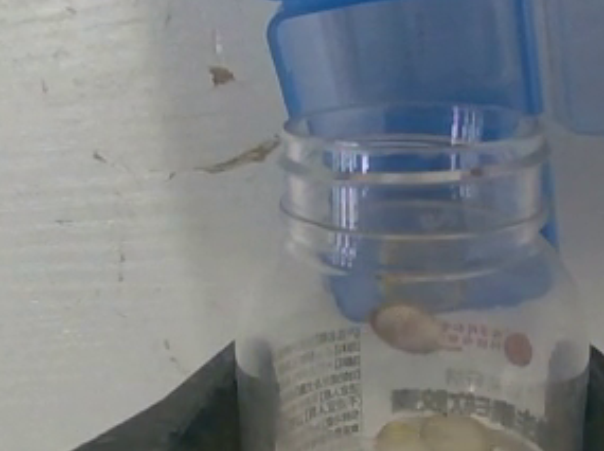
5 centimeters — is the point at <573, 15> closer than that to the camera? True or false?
False.
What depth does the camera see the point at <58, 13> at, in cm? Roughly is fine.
15 centimeters.
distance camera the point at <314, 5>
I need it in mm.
119 millimeters.
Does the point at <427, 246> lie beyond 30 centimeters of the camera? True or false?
False.
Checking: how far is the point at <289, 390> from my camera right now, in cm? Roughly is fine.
11 centimeters.
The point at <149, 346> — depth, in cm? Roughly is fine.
19 centimeters.
